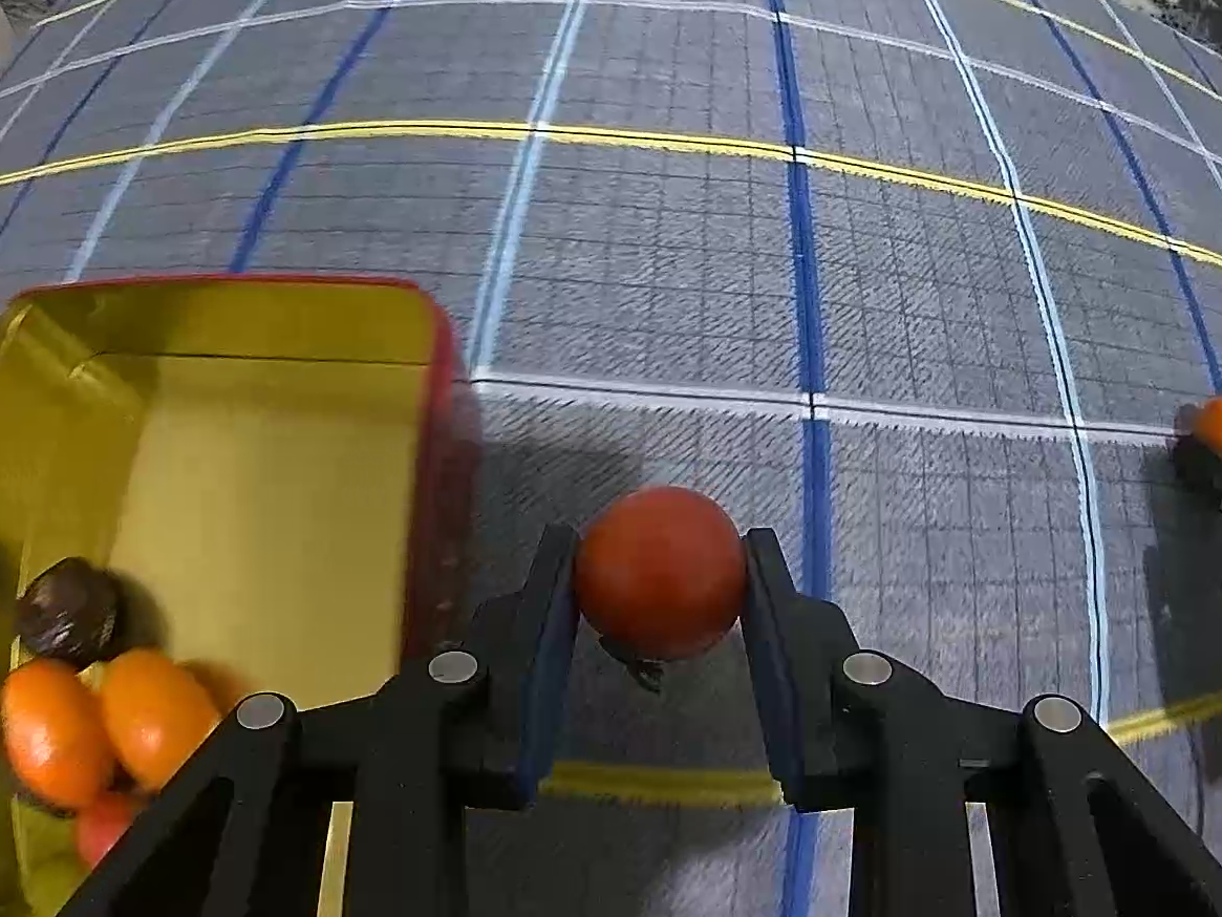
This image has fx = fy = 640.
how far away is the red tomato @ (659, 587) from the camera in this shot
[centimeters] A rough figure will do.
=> 10 cm.
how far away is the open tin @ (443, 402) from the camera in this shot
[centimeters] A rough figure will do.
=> 14 cm.
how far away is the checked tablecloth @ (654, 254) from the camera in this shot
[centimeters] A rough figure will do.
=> 21 cm.
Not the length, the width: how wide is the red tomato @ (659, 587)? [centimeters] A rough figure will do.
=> 3 cm.
